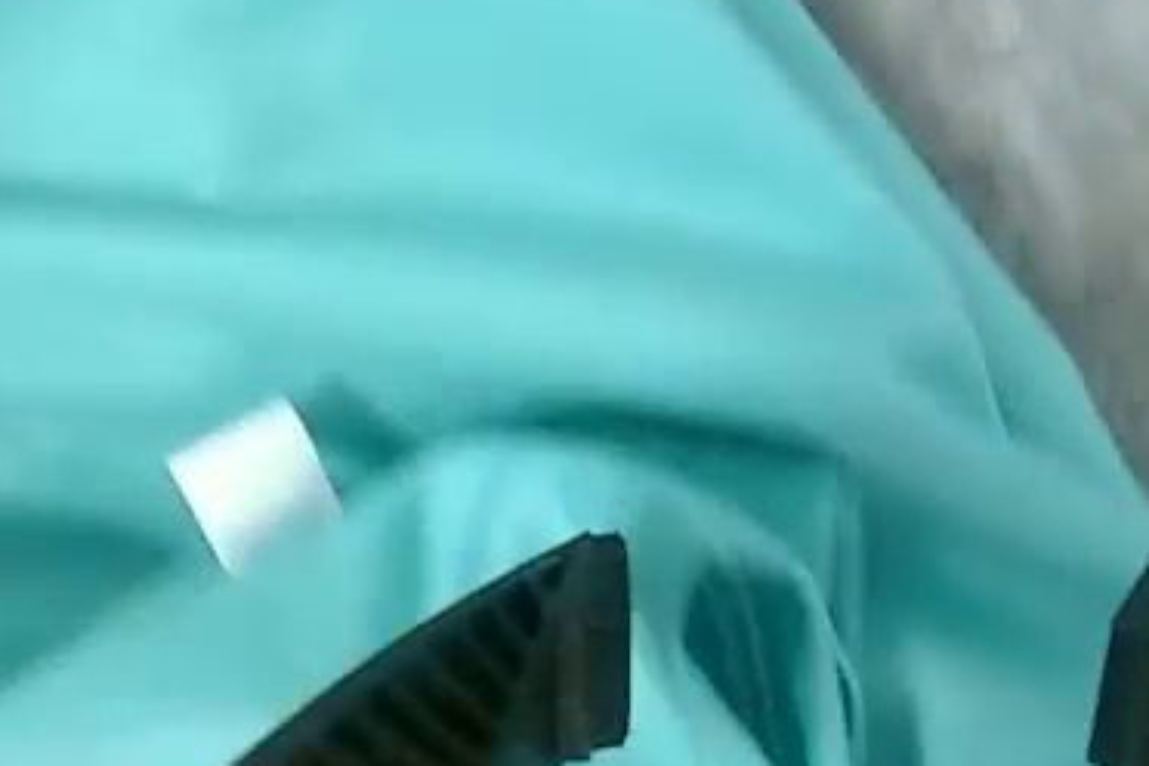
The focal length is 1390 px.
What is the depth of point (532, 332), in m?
0.153
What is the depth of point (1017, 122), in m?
0.168
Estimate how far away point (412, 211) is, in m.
0.151
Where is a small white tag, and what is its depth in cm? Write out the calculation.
Pixel: (251, 486)
Edge pixels: (193, 520), (316, 449)
Apparent span = sqrt((316 - 193)**2 + (520 - 449)**2) = 142 px
True span ~ 1.7 cm
Distance = focal length * true span / apparent span = 1390 * 1.7 / 142 = 16.6 cm
